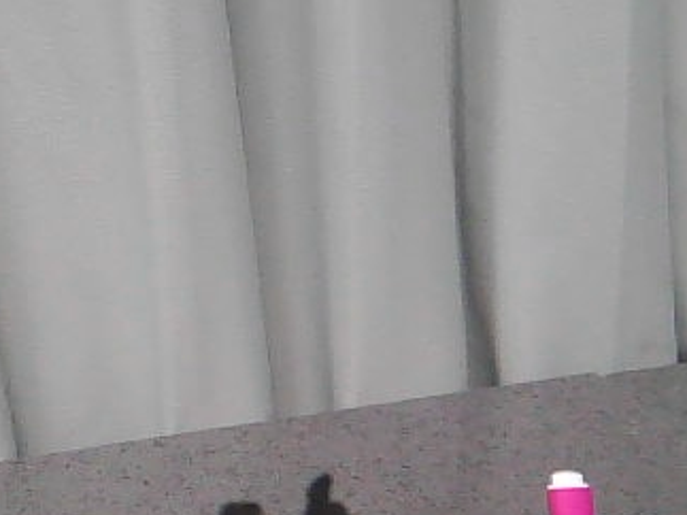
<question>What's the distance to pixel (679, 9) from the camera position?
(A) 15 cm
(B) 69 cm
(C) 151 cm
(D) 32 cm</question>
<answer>B</answer>
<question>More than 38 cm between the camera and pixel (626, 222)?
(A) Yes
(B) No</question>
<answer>A</answer>
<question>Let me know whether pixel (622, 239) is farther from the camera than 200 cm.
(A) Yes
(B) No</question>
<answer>B</answer>
